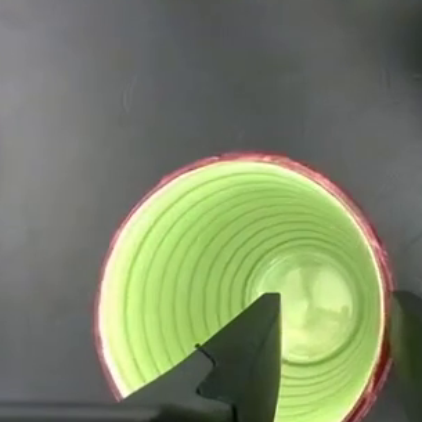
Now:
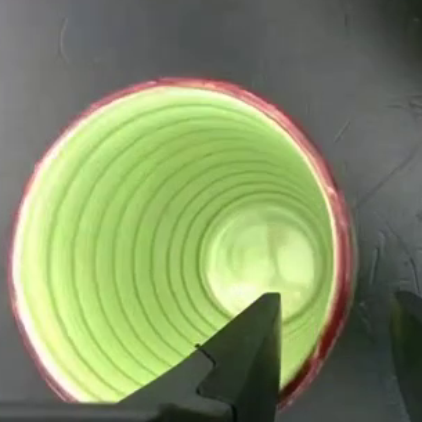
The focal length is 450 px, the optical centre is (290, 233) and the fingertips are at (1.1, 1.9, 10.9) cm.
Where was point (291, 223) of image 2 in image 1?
[331, 268]
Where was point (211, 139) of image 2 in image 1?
[262, 196]
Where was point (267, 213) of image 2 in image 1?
[308, 258]
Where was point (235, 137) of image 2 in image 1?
[283, 195]
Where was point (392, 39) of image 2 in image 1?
out of view
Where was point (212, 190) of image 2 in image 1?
[260, 236]
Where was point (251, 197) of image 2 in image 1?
[294, 243]
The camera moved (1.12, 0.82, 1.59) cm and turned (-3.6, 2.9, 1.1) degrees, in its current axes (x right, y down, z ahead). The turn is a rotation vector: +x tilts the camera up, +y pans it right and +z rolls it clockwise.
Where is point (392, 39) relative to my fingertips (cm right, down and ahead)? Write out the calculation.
Match in image 1: out of view, so can't triangulate
Depth by eye: about 21.2 cm
Right of the camera = (x - centre x) * depth / focal length = (392 - 290) * 21.2 / 450 = 4.8 cm
Down from the camera = (y - centre y) * depth / focal length = (39 - 233) * 21.2 / 450 = -9.1 cm
Offset = (right, down, depth) - fingertips = (4.8, -9.1, 21.2) - (1.1, 1.9, 10.9) = (3.7, -11.0, 10.3) cm
If I closed now, would that point be between the fingertips? no
